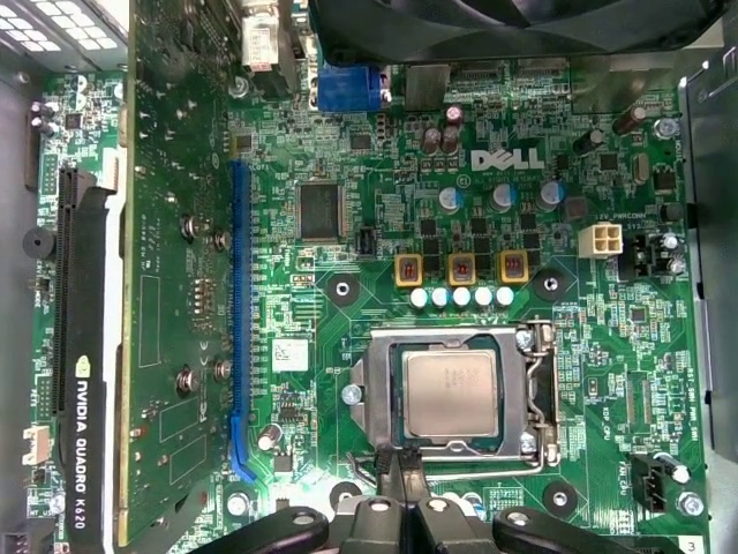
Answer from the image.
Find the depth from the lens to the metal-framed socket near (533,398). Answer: approx. 16.0 centimetres
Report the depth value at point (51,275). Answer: approx. 17.2 centimetres
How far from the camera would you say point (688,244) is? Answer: approx. 17.1 centimetres
